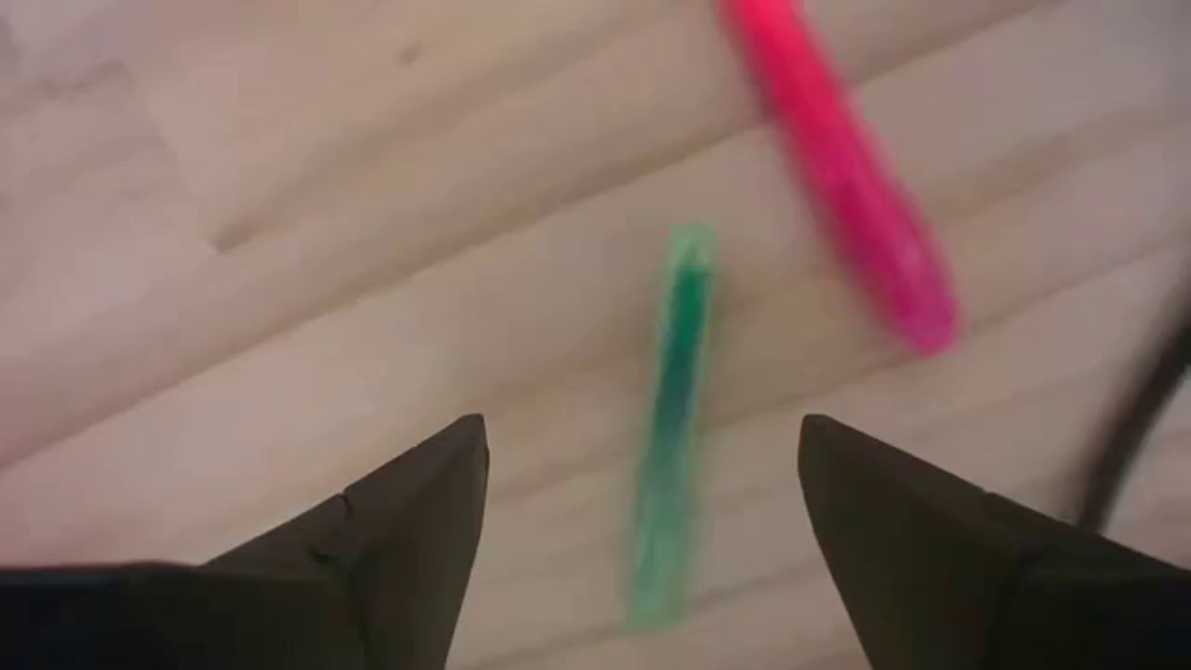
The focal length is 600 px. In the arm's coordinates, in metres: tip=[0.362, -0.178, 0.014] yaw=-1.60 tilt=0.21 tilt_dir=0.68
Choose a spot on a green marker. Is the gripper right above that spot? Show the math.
Green marker: at (674, 419)
Spot straight below the gripper: (652, 406)
Error right in the image ≈ 0.005 m
Error up in the image ≈ -0.003 m
Image right, in the arm's axes = (cos(yaw), sin(yaw)) = (cos(-1.60), sin(-1.60)) = (-0.029, -1.000)
Image up, in the arm's axes = (-sin(yaw), cos(yaw)) = (1.000, -0.029)
Move = error right * image right + error up * image up = 0.005 * (-0.029, -1.000) + (-0.003) * (1.000, -0.029) = (-0.003, -0.005) m
Goal = tip + move = (0.362, -0.178) + (-0.003, -0.005) = (0.359, -0.183) m
Length of the move = sqrt((-0.003)^2 + (-0.005)^2) = 0.006 m
Lined up (within 0.02 m)? 0.006 < 0.02, so yes
